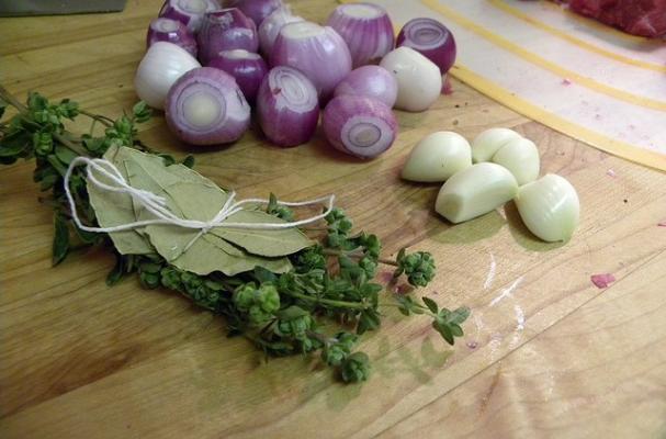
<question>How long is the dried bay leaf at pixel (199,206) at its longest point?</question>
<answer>0.066 metres</answer>
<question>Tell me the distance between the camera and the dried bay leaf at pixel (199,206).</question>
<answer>0.300 metres</answer>
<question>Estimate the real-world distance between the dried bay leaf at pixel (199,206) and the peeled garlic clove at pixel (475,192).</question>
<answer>0.094 metres</answer>
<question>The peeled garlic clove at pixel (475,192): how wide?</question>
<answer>0.016 metres</answer>
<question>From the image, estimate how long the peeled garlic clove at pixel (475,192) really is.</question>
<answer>0.029 metres</answer>
